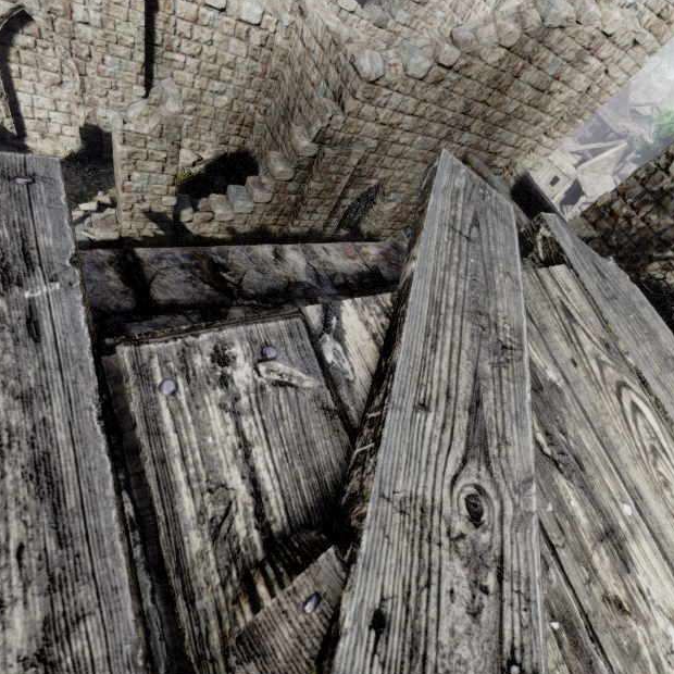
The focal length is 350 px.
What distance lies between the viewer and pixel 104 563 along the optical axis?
70cm

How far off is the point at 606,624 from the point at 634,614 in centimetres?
17

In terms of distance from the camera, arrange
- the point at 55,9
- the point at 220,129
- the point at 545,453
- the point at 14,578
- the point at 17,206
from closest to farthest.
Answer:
the point at 14,578 → the point at 17,206 → the point at 545,453 → the point at 55,9 → the point at 220,129

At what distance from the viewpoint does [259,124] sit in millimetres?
14189

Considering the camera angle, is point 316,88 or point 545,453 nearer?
point 545,453

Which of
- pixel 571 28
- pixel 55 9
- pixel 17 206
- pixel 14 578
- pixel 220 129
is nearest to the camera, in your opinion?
pixel 14 578

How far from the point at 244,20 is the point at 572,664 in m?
15.6

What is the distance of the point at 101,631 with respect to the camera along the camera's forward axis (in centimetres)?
66

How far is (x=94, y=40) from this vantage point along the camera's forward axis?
403 inches

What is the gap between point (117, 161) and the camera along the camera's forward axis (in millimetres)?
8787

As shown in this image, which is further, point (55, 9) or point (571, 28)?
point (571, 28)

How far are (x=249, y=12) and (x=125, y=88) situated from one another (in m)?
4.66

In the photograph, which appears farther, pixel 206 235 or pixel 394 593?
pixel 206 235

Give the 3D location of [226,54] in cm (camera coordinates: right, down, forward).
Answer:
(-375, -959, 1201)

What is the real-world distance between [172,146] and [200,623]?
33.3 ft

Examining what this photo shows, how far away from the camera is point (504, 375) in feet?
4.18

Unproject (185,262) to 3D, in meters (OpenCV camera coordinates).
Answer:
(-0.76, -0.37, 1.77)

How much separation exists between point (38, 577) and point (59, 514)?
0.35 feet

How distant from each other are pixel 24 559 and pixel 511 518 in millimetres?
1159

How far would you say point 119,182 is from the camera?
925cm

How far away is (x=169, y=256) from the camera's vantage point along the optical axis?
1.75 metres

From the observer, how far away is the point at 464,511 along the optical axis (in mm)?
951

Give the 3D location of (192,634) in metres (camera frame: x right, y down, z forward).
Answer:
(-0.31, 0.65, 0.75)
